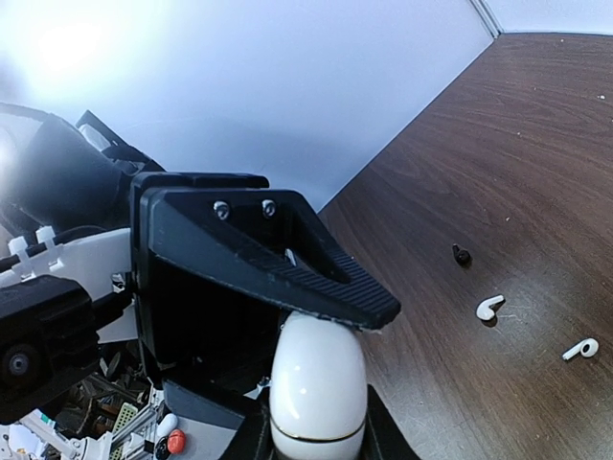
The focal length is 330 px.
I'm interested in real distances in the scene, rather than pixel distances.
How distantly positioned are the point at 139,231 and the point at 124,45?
1.994 ft

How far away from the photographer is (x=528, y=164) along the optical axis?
0.344 metres

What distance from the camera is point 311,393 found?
6.1cm

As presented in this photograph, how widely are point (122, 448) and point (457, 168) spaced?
1009 mm

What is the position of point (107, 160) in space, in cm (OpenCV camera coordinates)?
(-11.8, -3.9, 16.0)

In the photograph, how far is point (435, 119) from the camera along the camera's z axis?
0.567 metres

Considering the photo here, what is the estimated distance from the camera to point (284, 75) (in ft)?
1.957

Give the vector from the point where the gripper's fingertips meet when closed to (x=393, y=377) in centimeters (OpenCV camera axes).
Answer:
(8.6, 10.6, 22.5)

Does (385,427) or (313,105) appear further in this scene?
(313,105)

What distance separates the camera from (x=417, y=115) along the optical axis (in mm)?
631

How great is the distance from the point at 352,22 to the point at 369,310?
66.6 centimetres

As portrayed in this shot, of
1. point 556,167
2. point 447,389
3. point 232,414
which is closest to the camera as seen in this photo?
point 232,414

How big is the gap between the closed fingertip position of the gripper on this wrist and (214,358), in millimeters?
60

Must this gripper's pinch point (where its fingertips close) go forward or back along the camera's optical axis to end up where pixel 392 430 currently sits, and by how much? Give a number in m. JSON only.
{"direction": "back", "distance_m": 0.023}

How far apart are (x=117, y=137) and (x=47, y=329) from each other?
0.434m

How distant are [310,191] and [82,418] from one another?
2430 mm

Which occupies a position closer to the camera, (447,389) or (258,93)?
(447,389)

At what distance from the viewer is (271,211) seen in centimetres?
12.5

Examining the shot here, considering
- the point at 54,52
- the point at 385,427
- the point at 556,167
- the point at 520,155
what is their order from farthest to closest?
1. the point at 54,52
2. the point at 520,155
3. the point at 556,167
4. the point at 385,427

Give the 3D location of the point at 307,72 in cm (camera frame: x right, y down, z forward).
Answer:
(-0.7, -31.2, 60.3)

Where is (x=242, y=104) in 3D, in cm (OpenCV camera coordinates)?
(-13.6, -24.5, 60.7)

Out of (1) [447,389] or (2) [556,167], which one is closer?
(1) [447,389]

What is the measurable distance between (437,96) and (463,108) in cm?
11.9

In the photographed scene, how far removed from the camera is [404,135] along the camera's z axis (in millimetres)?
617

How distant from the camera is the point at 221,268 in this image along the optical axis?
90mm

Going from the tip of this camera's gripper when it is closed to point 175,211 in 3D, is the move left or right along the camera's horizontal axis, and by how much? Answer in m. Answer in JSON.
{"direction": "left", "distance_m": 0.043}

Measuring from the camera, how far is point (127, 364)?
2886 mm
